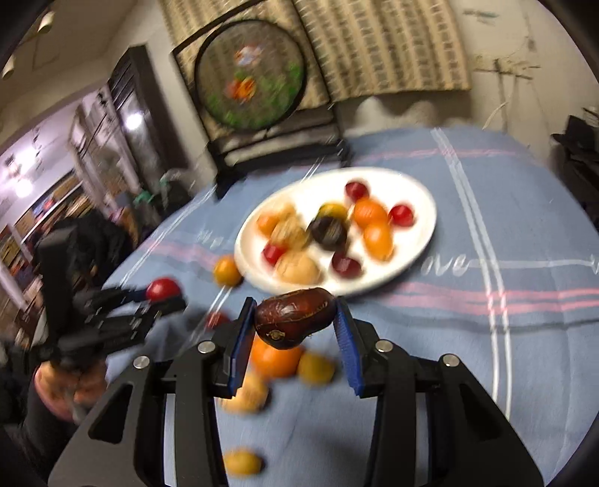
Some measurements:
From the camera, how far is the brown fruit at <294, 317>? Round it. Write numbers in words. ten centimetres
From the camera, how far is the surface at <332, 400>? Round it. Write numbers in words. fourteen centimetres
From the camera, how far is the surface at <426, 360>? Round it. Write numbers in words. seven centimetres
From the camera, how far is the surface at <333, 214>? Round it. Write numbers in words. twenty-seven centimetres
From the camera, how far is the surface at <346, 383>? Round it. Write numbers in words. fifteen centimetres
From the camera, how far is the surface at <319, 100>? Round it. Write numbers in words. eighty-four centimetres
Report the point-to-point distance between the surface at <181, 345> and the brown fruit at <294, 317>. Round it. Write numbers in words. twenty-one centimetres
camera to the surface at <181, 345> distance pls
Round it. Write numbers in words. twenty-three centimetres
